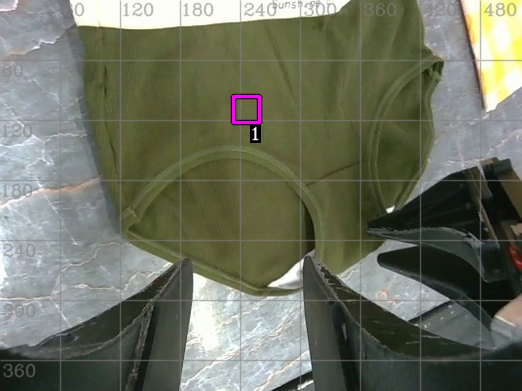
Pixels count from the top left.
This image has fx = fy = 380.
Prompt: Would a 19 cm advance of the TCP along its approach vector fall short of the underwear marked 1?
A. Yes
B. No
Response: B. No

